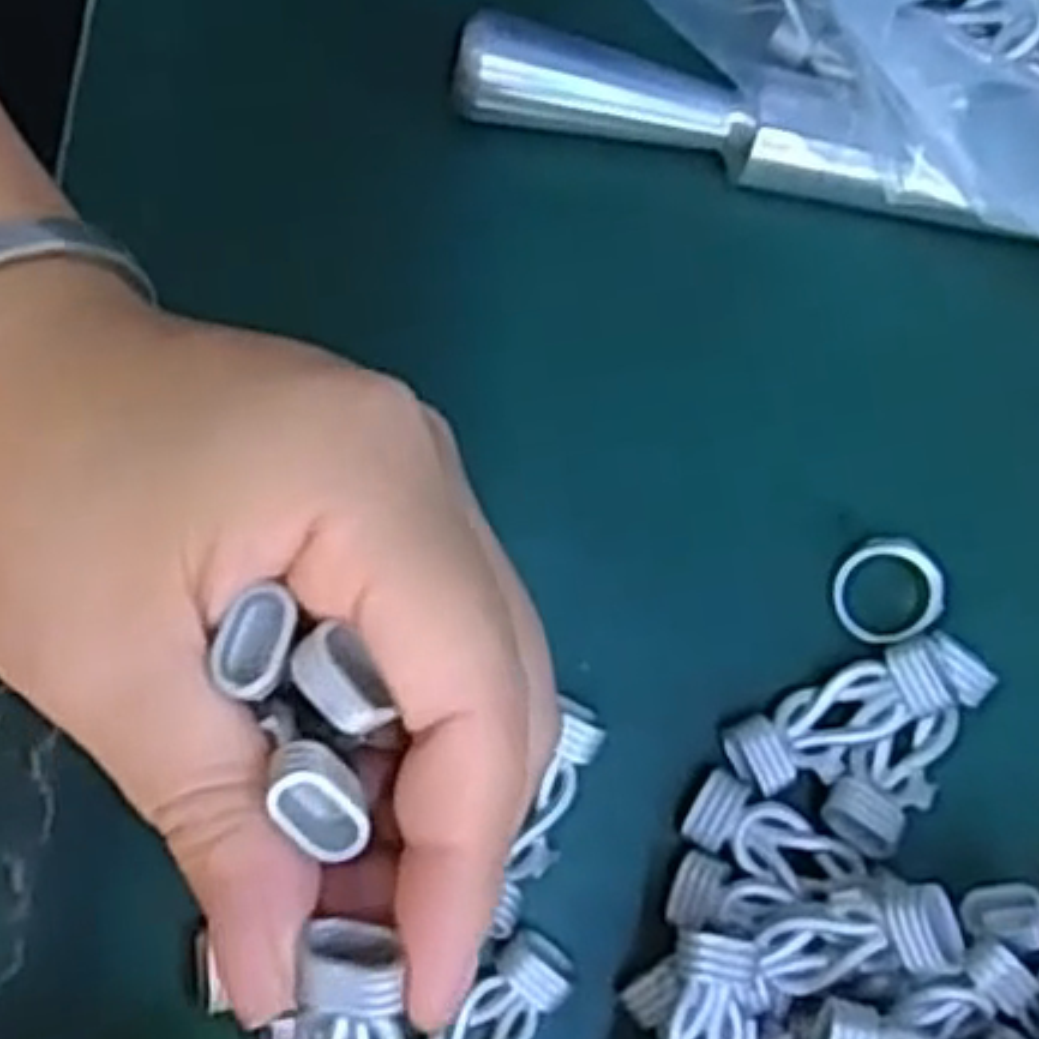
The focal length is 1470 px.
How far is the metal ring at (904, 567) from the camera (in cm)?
29.4
